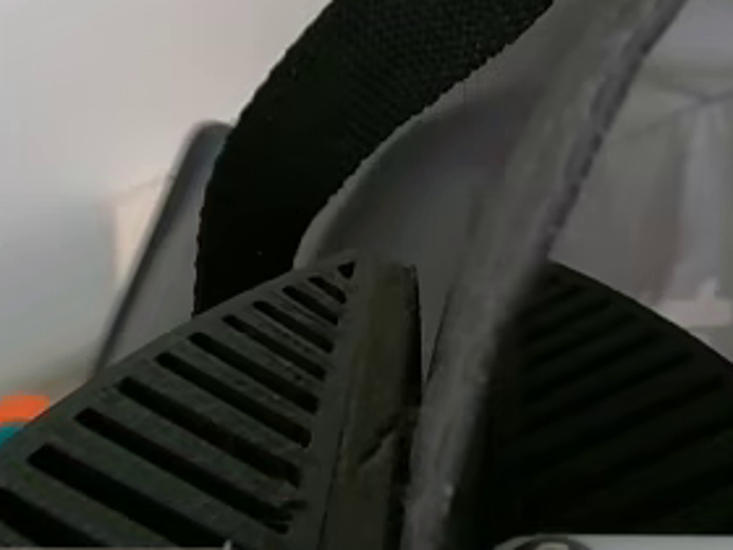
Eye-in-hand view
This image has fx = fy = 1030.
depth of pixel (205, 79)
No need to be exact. Looking through the camera, pixel (205, 79) is about 560 mm away.
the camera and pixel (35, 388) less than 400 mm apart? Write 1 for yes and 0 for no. 0
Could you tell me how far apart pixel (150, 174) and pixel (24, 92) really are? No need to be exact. The Euclidean distance from pixel (150, 174) to pixel (24, 92) measures 93 mm.
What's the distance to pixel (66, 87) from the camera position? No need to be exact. Measured from the camera, pixel (66, 87) is 551 mm away.
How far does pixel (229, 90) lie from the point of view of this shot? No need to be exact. Relative to the camera, pixel (229, 90) sits at a depth of 569 mm.
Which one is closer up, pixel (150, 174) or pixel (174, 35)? The nearer to the camera, of pixel (150, 174) and pixel (174, 35), is pixel (174, 35).
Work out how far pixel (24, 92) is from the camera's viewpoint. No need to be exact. The range from the camera to pixel (24, 92) is 551 mm.
